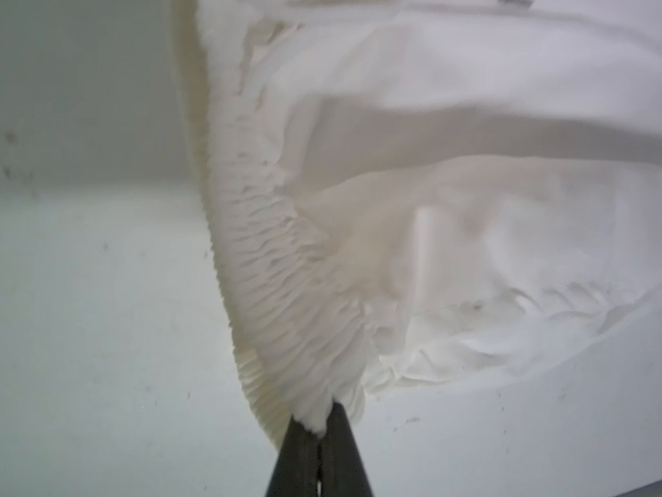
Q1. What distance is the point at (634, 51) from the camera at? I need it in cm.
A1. About 18.1 cm from the camera.

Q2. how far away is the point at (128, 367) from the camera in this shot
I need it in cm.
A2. I'd estimate 18.6 cm.

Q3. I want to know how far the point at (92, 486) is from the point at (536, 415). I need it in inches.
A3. Around 11.6 in, point to point.

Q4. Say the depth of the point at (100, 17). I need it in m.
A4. I'd estimate 0.145 m.

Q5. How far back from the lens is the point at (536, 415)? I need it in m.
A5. Somewhere near 0.266 m.

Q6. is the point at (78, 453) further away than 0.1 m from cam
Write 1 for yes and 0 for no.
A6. 1

